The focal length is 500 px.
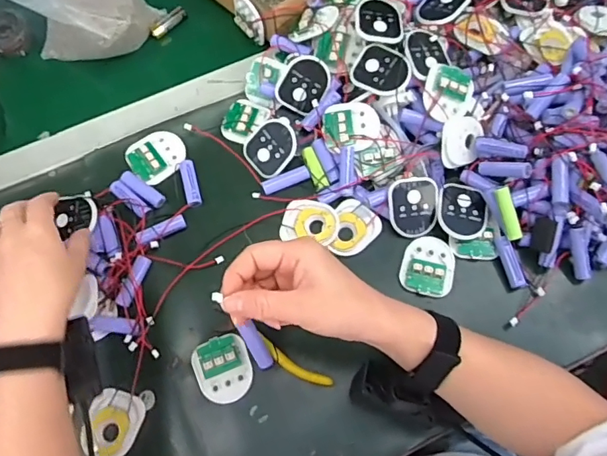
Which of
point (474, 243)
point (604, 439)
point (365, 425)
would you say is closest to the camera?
point (604, 439)

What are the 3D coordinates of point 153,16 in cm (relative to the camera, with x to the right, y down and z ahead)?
(-17.8, -25.2, 60.0)

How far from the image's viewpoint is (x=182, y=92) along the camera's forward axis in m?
0.561

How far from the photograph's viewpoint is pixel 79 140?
0.548 m

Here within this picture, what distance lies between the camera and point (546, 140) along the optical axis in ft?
1.541

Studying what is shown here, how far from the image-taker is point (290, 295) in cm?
34.2

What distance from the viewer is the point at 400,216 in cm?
48.3

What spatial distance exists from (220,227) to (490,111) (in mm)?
308

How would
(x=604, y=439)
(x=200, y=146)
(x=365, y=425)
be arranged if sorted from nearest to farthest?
(x=604, y=439), (x=365, y=425), (x=200, y=146)

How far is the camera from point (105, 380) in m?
0.462

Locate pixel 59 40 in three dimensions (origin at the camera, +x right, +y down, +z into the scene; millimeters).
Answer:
(-273, -210, 566)

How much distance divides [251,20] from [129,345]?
364 millimetres

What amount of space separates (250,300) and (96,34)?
0.359 metres

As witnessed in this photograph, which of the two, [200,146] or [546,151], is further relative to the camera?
[200,146]

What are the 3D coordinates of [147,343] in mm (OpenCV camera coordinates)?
(-142, 105, 456)

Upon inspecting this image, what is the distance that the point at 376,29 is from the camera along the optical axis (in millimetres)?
503

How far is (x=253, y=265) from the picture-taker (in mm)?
353

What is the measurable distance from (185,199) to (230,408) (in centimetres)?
20.8

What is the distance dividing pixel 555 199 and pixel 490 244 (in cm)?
7.1

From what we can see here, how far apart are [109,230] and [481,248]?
0.365 metres

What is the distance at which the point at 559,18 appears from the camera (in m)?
0.548

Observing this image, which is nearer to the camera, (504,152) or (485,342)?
(485,342)

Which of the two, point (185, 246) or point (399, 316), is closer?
point (399, 316)
